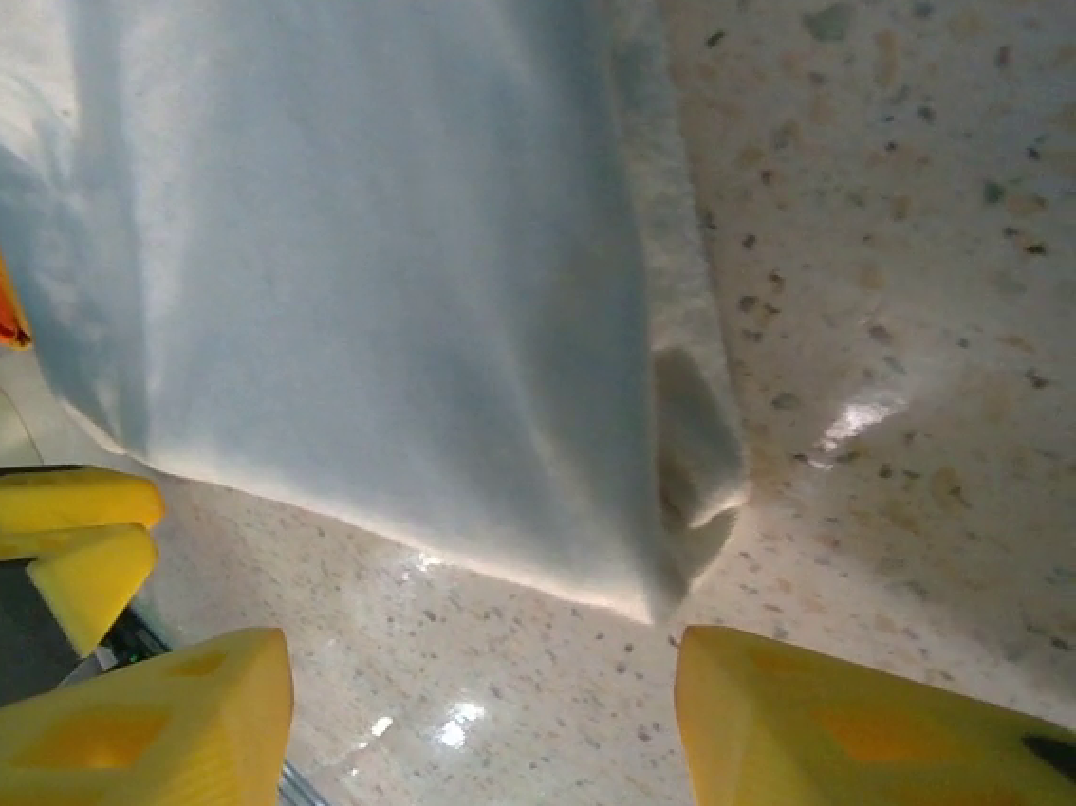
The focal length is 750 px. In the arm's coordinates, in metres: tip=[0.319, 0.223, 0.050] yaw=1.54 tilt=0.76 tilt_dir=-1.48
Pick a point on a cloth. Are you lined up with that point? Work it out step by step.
Cloth: pixel (323, 186)
Where the gripper would land, going straight down: (583, 574)
Error right in the image ~ -0.056 m
Error up in the image ~ 0.045 m
Image right, in the arm's axes = (cos(yaw), sin(yaw)) = (cos(1.54), sin(1.54)) = (0.031, 1.000)
Image up, in the arm's axes = (-sin(yaw), cos(yaw)) = (-1.000, 0.031)
Move = error right * image right + error up * image up = -0.056 * (0.031, 1.000) + 0.045 * (-1.000, 0.031) = (-0.047, -0.055) m
Goal = tip + move = (0.319, 0.223) + (-0.047, -0.055) = (0.272, 0.168) m
Length of the move = sqrt((-0.047)**2 + (-0.055)**2) = 0.072 m
Lined up (within 0.02 m)? 0.072 >= 0.02, so no
